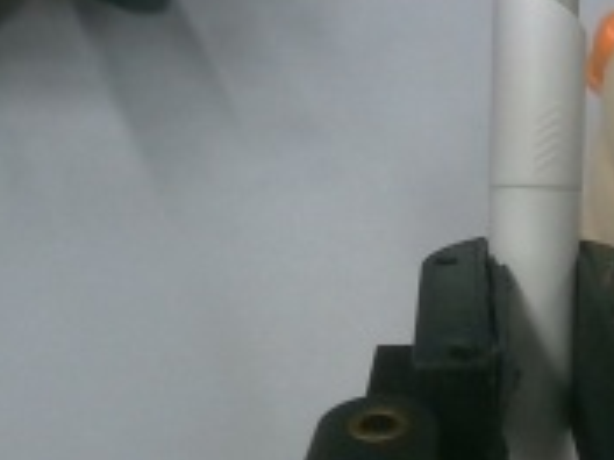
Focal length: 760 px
Input: Say the depth of the white pen @ (535, 179). Roughly is fine. Don't use digits.
Output: Eighty-four millimetres
Input: How far does the camera sit from point (270, 245)? Roughly is fine. Don't use digits.
Output: Two hundred seventy-two millimetres
Input: I'd like to know which is nearer the camera: point (395, 287) or point (350, 8).
Output: Point (395, 287)
Input: How far would I have to move to get from the white pen @ (535, 179) to point (270, 245) in a straight line? Roughly is fine. Don't use digits.
Output: One hundred ninety-two millimetres
Input: What's the distance from my viewpoint to point (563, 123)? Roughly is fine. Don't use digits.
Output: Eighty-three millimetres
Input: How far into the scene is point (186, 378), counting from the camera? Roughly is fine. Don't use digits.
Output: Two hundred fifty millimetres
Input: Point (392, 297) — depth? Roughly is fine. Don't use digits.
Output: Two hundred forty-nine millimetres
